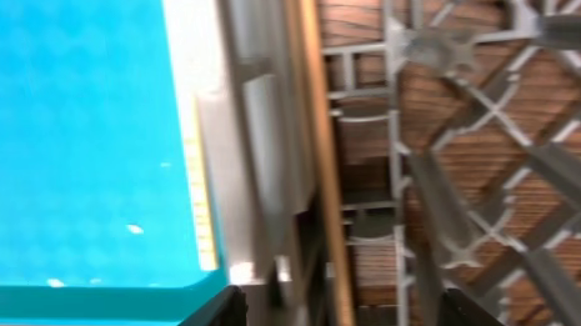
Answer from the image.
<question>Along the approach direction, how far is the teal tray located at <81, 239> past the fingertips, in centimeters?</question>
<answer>roughly 11.1 cm</answer>
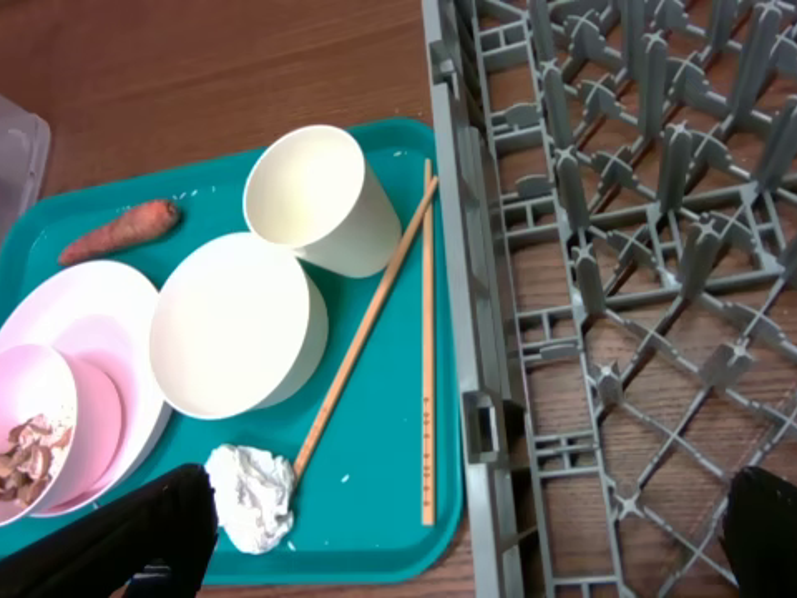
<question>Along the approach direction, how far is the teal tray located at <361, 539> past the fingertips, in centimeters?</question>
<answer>roughly 15.9 cm</answer>
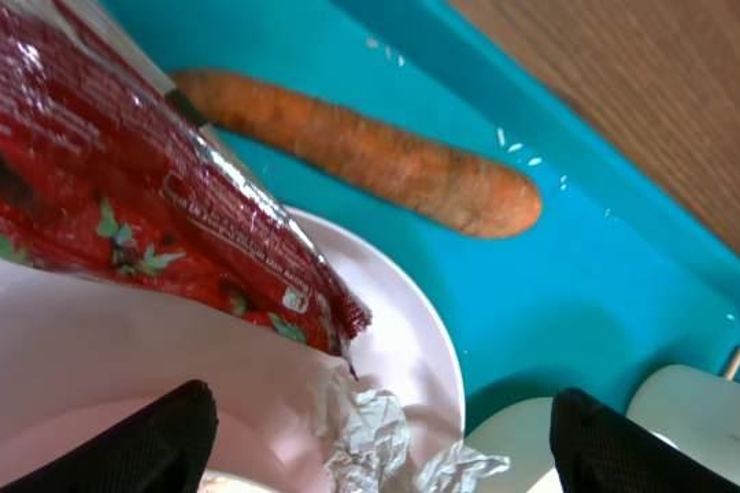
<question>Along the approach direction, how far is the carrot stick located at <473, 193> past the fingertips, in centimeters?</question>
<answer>roughly 6.1 cm</answer>
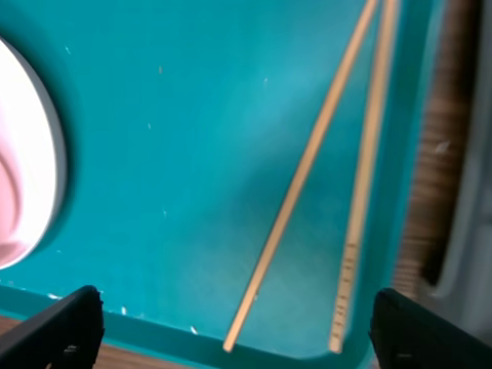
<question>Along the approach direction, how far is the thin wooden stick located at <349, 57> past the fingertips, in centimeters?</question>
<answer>roughly 11.5 cm</answer>
